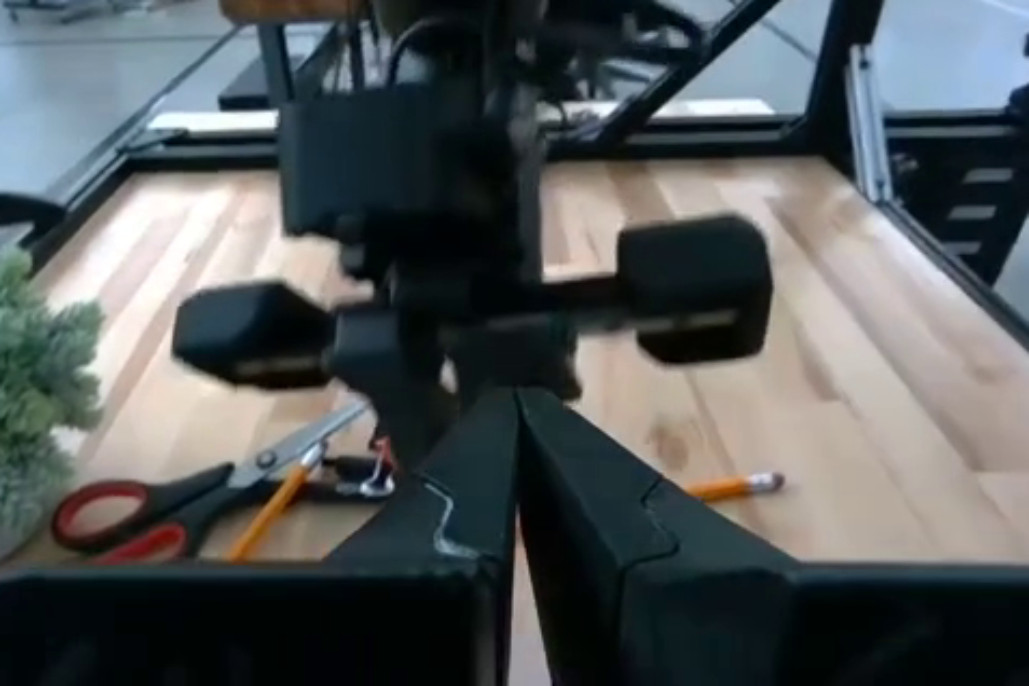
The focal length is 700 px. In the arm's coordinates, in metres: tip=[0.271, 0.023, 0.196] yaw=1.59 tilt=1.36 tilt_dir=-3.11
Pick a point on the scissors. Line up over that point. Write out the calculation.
Scissors: at (180, 503)
Spot straight below the gripper: below the image
Gap right in the image ≈ -0.163 m
Gap up in the image ≈ 0.160 m
Image right, in the arm's axes = (cos(yaw), sin(yaw)) = (cos(1.59), sin(1.59)) = (-0.019, 1.000)
Image up, in the arm's axes = (-sin(yaw), cos(yaw)) = (-1.000, -0.019)
Move = gap right × image right + gap up × image up = -0.163 × (-0.019, 1.000) + 0.160 × (-1.000, -0.019) = (-0.157, -0.166) m
Goal = tip + move = (0.271, 0.023) + (-0.157, -0.166) = (0.114, -0.143) m
Length of the move = √((-0.157)² + (-0.166)²) = 0.228 m
Lined up before moving (within 0.02 m)? 0.228 ≥ 0.02, so no
